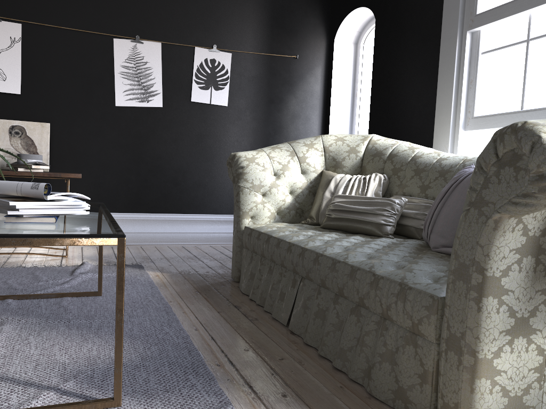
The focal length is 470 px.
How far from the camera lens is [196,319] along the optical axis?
248cm

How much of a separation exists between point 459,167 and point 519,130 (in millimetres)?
1701

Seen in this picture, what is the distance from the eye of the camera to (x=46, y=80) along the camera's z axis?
448cm

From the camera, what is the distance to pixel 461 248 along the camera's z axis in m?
1.38

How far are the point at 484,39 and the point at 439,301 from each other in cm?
264

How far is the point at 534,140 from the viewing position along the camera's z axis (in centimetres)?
114

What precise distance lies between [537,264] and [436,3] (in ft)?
10.6

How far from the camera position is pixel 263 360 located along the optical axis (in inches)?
77.8

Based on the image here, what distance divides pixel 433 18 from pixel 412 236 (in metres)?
2.21

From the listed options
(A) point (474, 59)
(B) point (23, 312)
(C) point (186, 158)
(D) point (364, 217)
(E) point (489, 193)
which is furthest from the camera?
(C) point (186, 158)

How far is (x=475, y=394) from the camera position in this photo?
1.34m

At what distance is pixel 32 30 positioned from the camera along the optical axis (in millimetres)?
4403

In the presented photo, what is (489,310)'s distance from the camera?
4.33ft

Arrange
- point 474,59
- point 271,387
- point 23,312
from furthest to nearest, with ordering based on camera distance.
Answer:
point 474,59, point 23,312, point 271,387

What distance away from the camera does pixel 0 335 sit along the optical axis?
2084 mm

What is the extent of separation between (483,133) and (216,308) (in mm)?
2557

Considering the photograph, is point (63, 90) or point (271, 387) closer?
point (271, 387)

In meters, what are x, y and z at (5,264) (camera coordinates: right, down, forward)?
(-2.06, 0.39, 3.63)

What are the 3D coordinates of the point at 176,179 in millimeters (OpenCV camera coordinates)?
(-1024, -365, 5032)

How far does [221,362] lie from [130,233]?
322 centimetres

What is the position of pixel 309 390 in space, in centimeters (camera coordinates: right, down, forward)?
(13, 64, 173)

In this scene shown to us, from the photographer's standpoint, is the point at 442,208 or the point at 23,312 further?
the point at 23,312

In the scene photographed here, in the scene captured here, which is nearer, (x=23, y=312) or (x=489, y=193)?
(x=489, y=193)
